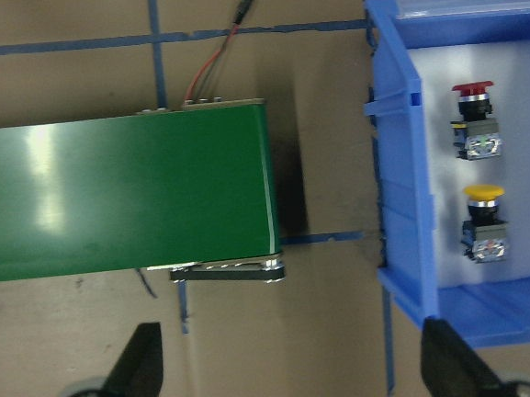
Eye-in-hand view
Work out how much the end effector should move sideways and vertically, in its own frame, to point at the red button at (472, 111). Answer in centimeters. right 20.5 cm; up 9.3 cm
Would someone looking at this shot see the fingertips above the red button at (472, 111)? no
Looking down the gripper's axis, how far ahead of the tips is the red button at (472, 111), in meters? 0.285 m
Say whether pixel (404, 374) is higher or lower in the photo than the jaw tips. lower
